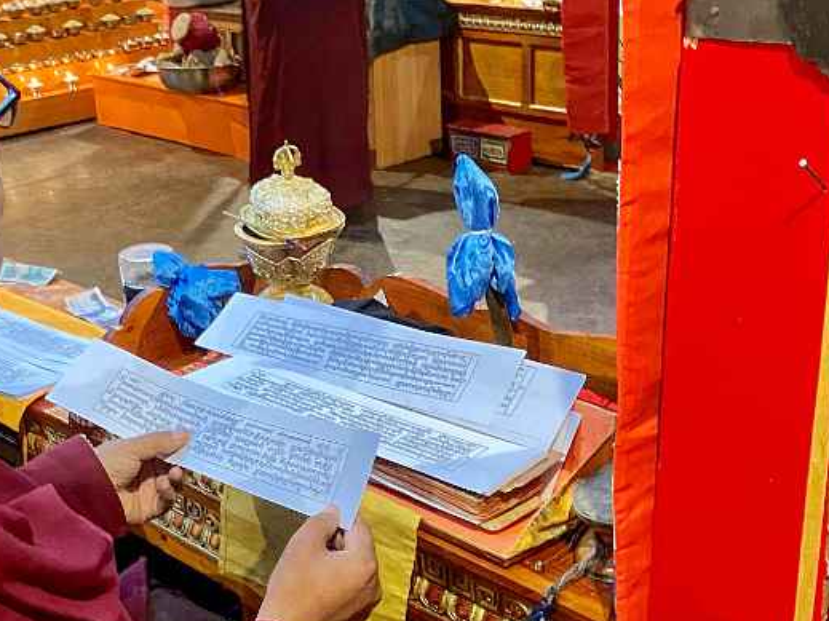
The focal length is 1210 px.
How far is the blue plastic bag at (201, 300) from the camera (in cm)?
176.9
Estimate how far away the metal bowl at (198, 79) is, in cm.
555.5
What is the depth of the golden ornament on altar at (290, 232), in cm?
172.1
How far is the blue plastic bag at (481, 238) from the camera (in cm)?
147.9
